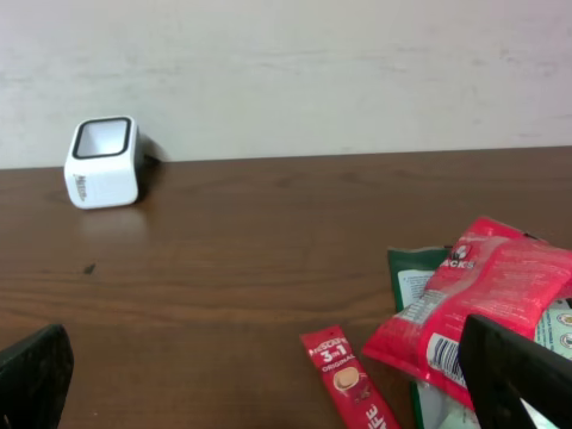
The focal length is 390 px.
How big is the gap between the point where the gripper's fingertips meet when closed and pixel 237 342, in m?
0.225

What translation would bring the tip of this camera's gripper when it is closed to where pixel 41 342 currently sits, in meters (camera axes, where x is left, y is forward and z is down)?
(0.043, -0.018, -0.008)

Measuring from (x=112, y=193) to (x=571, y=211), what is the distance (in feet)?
1.803

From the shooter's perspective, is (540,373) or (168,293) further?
(168,293)

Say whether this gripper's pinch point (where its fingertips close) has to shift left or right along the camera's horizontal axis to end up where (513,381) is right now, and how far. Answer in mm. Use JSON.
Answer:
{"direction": "right", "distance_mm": 52}

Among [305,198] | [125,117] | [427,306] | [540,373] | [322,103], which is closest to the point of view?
[540,373]

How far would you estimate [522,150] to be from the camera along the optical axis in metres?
0.618

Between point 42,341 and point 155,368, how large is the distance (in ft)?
0.760

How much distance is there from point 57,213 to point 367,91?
18.26 inches

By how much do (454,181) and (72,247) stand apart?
0.488m

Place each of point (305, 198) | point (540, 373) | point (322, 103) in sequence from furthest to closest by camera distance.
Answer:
1. point (322, 103)
2. point (305, 198)
3. point (540, 373)

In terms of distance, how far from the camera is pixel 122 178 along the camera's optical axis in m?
0.476

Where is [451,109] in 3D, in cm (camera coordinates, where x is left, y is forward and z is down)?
(-24.4, 59.2, -15.7)

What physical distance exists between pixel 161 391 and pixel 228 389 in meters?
0.048

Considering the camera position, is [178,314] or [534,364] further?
[178,314]

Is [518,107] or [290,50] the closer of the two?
[290,50]

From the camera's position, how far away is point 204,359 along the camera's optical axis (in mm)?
292

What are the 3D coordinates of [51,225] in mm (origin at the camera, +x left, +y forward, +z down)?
(293, 461, 14)

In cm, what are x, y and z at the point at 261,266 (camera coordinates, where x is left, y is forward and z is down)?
(2.5, 38.8, 5.2)

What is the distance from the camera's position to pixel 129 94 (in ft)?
1.856

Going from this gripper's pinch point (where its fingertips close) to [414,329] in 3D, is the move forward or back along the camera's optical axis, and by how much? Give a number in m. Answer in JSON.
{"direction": "forward", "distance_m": 0.165}

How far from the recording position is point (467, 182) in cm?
53.0

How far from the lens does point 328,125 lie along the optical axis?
0.599 m

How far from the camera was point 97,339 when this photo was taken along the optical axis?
1.015 ft

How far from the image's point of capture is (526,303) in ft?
0.755

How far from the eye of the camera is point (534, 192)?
19.81 inches

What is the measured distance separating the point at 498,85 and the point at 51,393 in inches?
25.62
